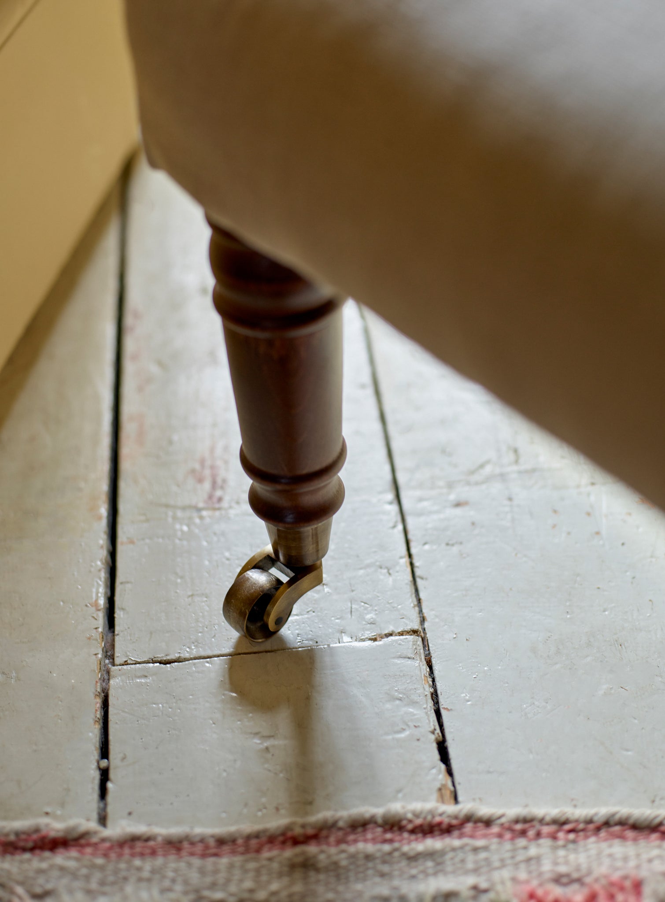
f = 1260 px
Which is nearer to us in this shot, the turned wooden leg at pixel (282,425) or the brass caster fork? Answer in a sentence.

The turned wooden leg is nearer.

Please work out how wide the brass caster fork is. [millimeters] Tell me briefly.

Somewhere near 31 mm.

